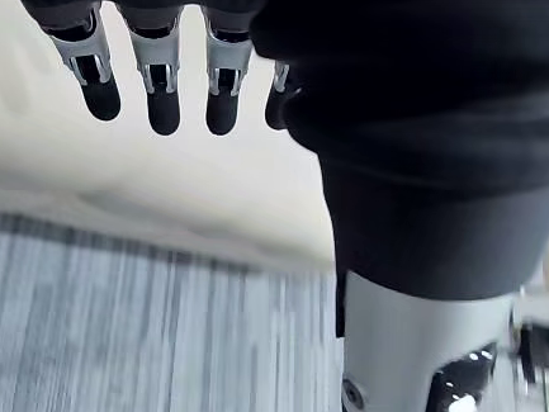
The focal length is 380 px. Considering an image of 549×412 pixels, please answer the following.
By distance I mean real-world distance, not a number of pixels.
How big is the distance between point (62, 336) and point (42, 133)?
478mm

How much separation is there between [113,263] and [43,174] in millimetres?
430

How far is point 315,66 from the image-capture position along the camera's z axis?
0.214ft

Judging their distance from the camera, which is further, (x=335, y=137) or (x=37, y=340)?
(x=37, y=340)

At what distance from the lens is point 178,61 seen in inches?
5.99

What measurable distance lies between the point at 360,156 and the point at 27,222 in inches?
26.28

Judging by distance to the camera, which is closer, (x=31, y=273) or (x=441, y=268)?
(x=441, y=268)

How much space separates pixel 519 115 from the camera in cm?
6.4

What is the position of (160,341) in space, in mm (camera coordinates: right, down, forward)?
(-243, 285, 814)

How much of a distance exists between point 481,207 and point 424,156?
0.057 ft

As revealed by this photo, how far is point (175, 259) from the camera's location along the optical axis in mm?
849

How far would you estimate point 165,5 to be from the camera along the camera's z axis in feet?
0.237

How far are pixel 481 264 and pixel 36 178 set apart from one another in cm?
35.7

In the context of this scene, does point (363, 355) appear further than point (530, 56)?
Yes

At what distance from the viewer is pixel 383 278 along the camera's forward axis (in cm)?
9.6

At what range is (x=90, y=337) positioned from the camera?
0.684 metres

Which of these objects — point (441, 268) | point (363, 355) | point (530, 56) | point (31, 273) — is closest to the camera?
point (530, 56)

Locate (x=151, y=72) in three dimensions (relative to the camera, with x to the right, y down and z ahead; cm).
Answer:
(-5.1, -5.5, 15.1)

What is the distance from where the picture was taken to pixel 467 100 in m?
0.063

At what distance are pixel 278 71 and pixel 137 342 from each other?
0.775 m

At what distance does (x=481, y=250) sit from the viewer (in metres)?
0.082

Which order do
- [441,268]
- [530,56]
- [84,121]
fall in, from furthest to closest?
[84,121], [441,268], [530,56]

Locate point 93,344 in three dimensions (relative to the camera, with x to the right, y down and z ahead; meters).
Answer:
(-0.329, 0.249, 0.687)
